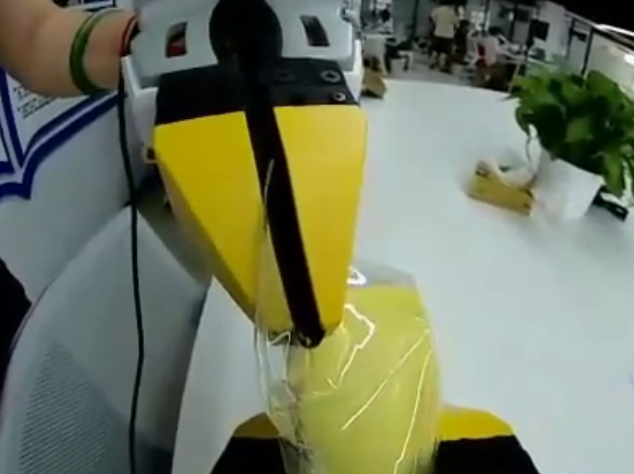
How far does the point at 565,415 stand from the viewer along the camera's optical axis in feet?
0.89

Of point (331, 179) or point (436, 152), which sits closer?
point (331, 179)

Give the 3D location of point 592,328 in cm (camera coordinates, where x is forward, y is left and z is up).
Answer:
(36.0, -39.3, -13.0)

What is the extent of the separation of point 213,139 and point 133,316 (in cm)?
35.4

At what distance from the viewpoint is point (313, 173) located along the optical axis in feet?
0.22

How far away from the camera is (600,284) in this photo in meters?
0.42

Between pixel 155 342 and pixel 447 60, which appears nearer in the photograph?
pixel 155 342

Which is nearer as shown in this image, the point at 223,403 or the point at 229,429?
the point at 229,429

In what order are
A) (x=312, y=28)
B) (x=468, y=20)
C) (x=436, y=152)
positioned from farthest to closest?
(x=468, y=20), (x=436, y=152), (x=312, y=28)

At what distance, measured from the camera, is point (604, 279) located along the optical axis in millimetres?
433

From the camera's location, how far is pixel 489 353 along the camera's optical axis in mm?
355

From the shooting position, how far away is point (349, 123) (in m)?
0.07

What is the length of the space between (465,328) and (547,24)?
588.2cm

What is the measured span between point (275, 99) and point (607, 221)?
83.4 cm

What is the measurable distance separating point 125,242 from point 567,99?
0.72 meters

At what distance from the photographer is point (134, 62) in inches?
3.16

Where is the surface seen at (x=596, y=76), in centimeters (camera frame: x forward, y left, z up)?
(39.8, -47.0, 29.9)

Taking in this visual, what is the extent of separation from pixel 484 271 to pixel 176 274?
44.3 centimetres

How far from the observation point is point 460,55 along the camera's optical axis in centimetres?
471.2

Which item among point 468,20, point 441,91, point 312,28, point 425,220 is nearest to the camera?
point 312,28

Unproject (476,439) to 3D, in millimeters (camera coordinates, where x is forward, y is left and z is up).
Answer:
(69, -39, -52)

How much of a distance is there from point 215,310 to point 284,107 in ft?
1.33

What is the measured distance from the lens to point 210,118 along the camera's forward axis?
0.07 metres
